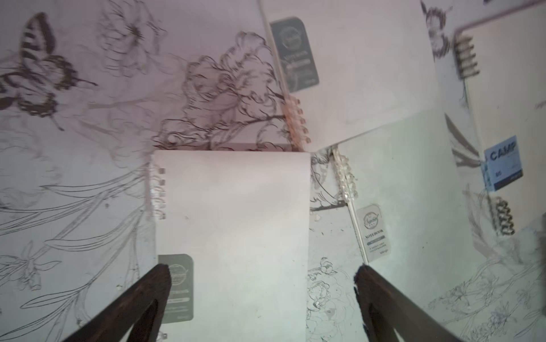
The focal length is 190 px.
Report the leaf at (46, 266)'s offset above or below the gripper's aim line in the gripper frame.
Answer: down by 5.4 centimetres
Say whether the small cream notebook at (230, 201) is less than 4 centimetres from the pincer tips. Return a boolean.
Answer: false
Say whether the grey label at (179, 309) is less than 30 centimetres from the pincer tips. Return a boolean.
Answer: true
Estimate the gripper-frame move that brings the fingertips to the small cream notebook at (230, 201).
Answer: left by 3.3 centimetres, down by 2.6 centimetres, forward by 9.3 centimetres
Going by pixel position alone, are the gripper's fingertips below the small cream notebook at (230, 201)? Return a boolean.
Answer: true
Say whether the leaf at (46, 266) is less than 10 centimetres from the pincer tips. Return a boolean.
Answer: false
